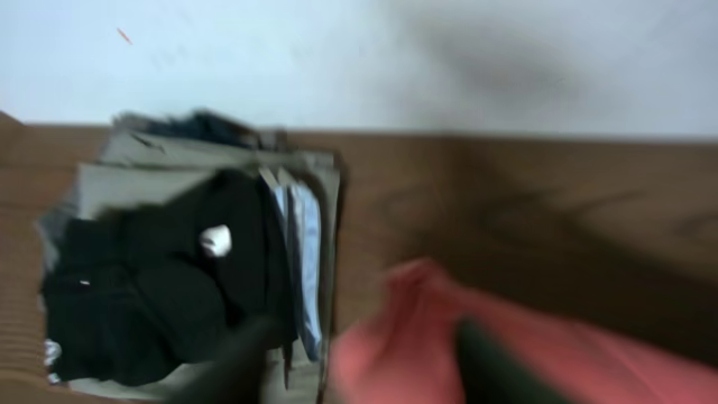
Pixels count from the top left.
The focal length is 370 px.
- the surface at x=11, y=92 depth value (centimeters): 51.8
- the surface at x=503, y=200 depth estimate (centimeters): 40.6
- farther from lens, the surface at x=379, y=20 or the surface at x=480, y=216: surface at x=480, y=216
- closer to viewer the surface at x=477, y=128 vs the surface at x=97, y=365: surface at x=97, y=365
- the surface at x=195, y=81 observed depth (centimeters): 42.5
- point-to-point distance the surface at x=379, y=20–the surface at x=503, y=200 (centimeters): 23.1
